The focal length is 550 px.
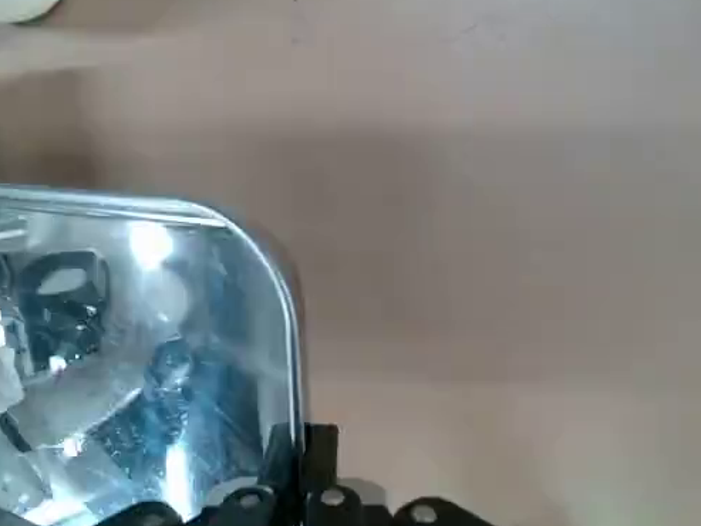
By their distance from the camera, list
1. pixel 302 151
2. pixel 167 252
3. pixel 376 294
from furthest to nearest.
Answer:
1. pixel 376 294
2. pixel 302 151
3. pixel 167 252

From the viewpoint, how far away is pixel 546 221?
0.453 metres

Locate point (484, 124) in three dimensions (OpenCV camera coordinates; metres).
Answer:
(0.104, -0.108, 0.428)

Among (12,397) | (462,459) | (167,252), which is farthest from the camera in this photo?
(462,459)

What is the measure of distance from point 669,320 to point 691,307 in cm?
2.1

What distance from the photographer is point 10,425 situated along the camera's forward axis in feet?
0.642

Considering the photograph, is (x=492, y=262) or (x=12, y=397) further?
(x=492, y=262)

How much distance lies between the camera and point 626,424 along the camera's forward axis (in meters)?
0.524

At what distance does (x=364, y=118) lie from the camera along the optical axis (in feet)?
1.419

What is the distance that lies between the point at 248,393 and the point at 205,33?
35.0 cm

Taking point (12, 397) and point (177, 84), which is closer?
point (12, 397)

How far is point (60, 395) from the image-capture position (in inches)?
7.19

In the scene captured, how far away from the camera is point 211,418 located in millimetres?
160

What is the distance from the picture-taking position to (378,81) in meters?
0.421

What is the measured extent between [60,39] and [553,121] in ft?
1.285

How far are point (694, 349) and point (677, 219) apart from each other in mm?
126

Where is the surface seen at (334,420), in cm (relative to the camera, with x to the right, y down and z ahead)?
(-1.6, 15.4, 54.3)

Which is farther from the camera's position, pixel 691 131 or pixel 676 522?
pixel 676 522

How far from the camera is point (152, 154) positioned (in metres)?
0.455

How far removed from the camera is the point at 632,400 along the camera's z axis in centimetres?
51.4

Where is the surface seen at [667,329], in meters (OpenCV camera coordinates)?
(0.277, 0.058, 0.485)

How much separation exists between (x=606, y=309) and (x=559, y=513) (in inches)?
9.23

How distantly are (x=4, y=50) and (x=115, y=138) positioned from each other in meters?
0.108
